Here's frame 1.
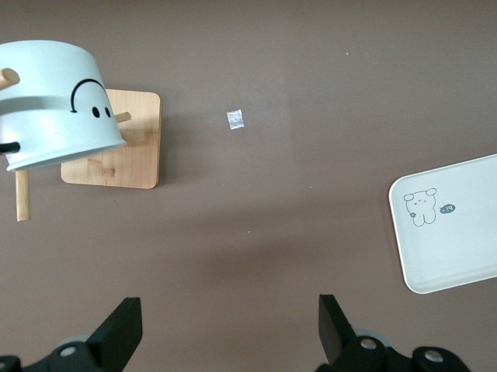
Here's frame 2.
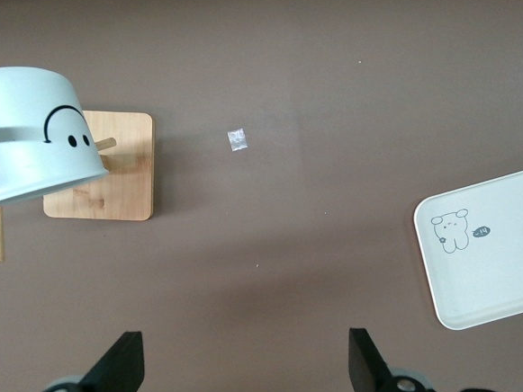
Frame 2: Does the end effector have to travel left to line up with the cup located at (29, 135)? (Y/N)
Y.
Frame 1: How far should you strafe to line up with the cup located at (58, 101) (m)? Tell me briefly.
About 0.136 m to the left, I think.
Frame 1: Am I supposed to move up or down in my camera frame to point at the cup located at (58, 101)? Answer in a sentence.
Nudge it up.
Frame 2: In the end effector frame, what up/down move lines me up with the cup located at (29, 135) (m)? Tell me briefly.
A correction of 0.105 m up.
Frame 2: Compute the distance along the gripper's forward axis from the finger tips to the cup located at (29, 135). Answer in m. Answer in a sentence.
That'd be 0.088 m.
